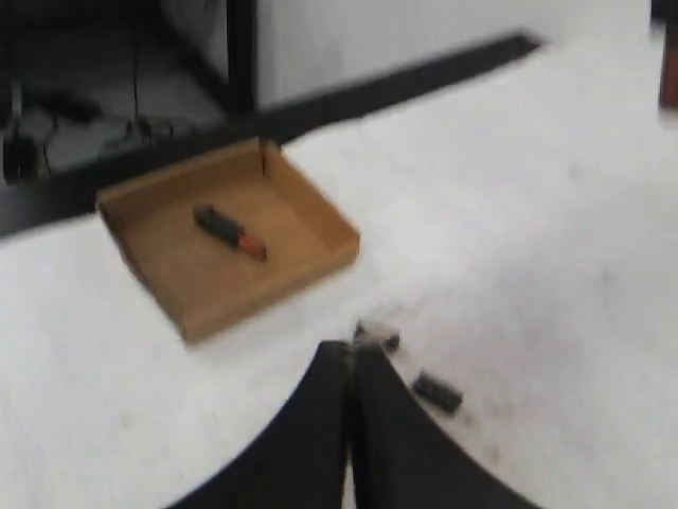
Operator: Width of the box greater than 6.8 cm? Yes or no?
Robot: yes
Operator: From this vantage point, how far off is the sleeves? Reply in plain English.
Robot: I'd estimate 36.9 cm.
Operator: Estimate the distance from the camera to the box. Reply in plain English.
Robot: 39.4 cm or so.
